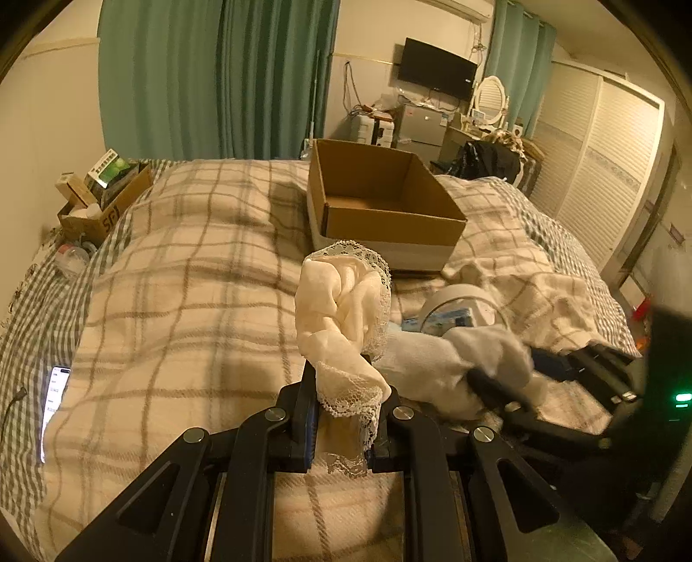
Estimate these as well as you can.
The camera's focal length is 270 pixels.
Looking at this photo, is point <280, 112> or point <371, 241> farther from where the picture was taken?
point <280, 112>

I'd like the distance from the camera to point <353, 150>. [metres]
approx. 0.41 metres

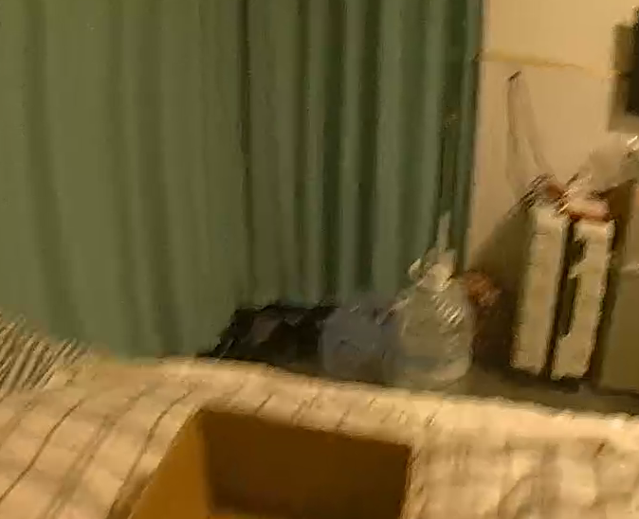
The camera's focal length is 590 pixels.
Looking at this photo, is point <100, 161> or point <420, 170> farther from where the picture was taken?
point <420, 170>

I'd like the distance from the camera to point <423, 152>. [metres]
approx. 2.31 metres

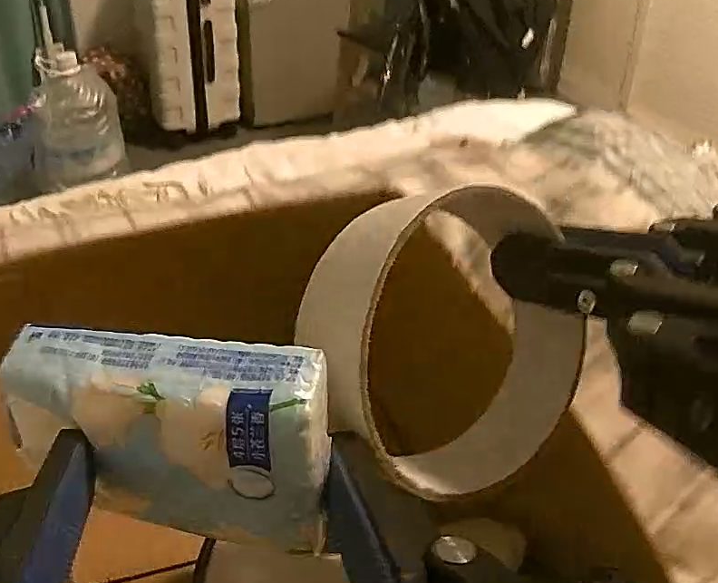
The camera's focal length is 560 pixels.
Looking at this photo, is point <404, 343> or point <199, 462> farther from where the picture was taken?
point <404, 343>

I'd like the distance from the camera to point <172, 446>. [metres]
approx. 0.10 metres

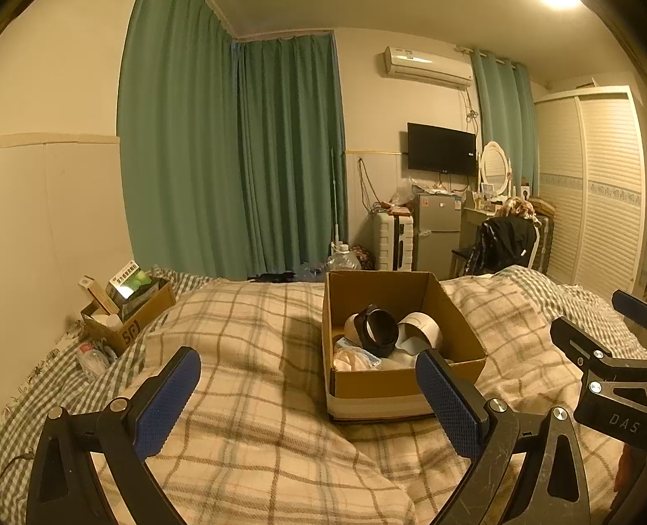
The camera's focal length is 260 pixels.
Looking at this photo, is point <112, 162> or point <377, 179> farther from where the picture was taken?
point <377, 179>

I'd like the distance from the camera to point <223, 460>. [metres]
approx. 0.17 metres

